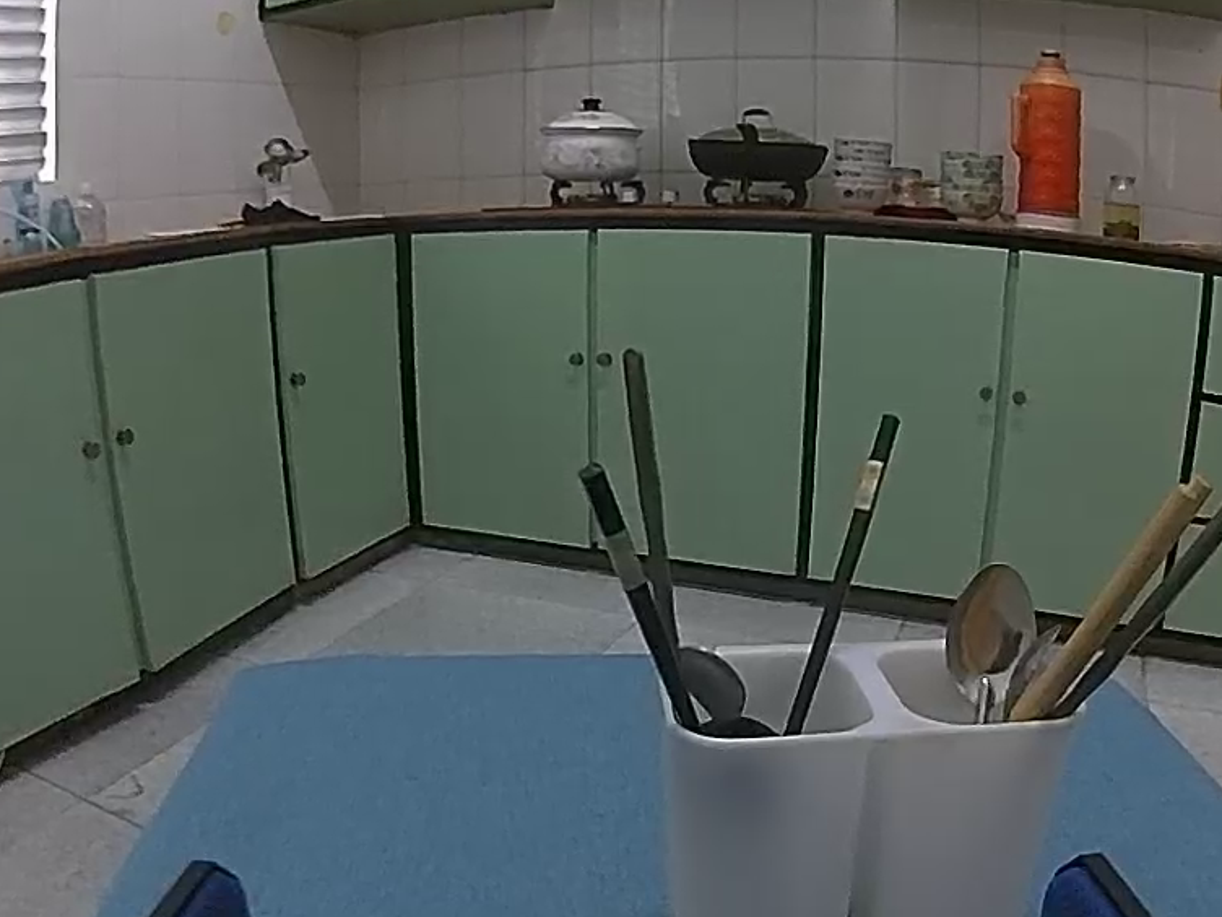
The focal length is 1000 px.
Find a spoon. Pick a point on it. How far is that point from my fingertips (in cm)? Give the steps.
Where the fingertips would meet: at (642, 841), depth ~ 13.1 cm
Spoon: at (992, 623), depth ~ 36.8 cm
Forward = object depth - fingertip depth = 36.8 - 13.1 = 23.7 cm
Right of the fingertips ~ 13.4 cm
Down from the fingertips ~ -1.9 cm
Straight-line distance = sqrt(forward**2 + right**2 + down**2) = sqrt(23.7**2 + 13.4**2 + (-1.9)**2) = 27.3 cm
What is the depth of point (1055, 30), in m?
1.87
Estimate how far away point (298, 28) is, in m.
2.29
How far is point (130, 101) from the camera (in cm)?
186.8
